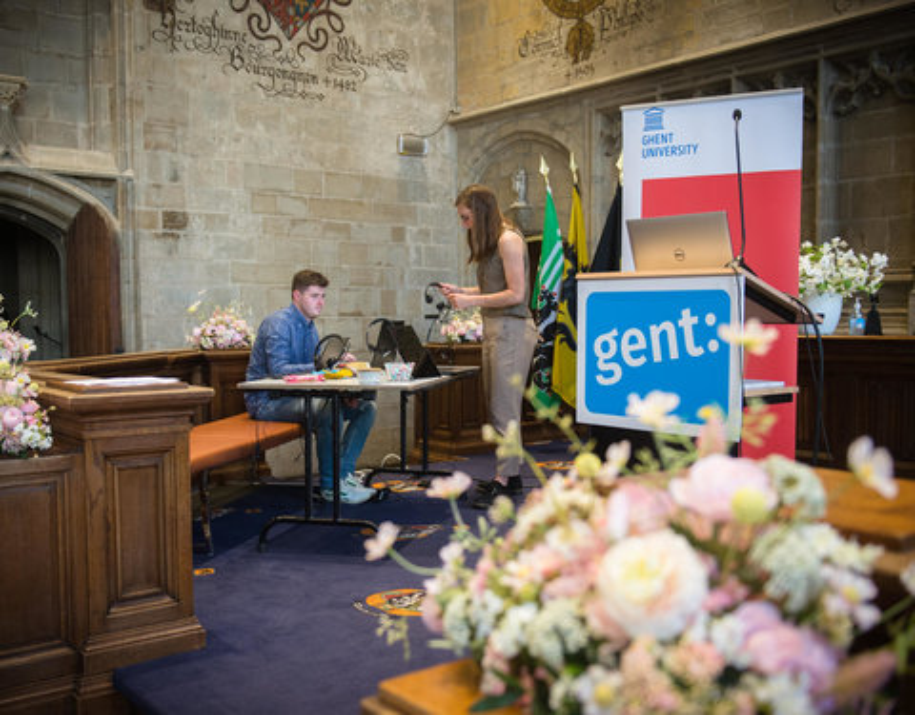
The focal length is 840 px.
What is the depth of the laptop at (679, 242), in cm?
273.6
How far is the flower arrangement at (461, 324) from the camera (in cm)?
680.9
